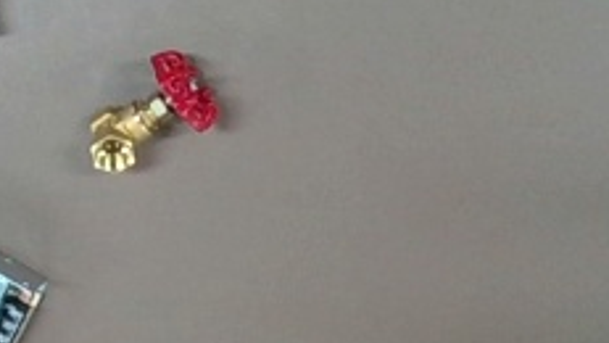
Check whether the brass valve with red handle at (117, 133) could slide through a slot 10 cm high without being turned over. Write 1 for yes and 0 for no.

1

